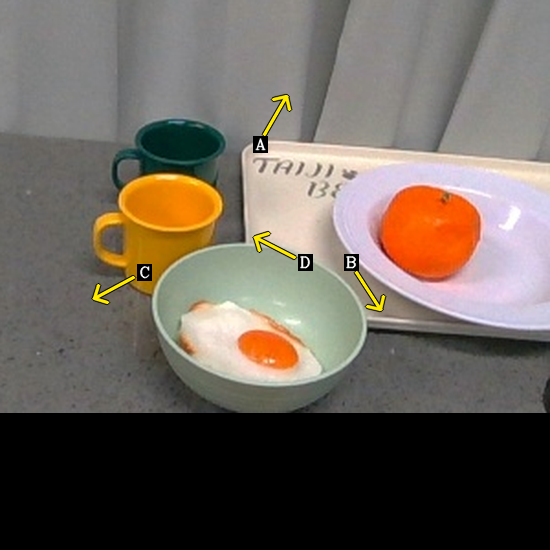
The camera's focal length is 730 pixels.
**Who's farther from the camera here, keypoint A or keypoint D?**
keypoint A

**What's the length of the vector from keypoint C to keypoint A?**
30.5 centimeters

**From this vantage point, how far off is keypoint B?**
57.2 centimeters

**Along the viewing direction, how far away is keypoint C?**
53.8 centimeters

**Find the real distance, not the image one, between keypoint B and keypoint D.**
12.5 centimeters

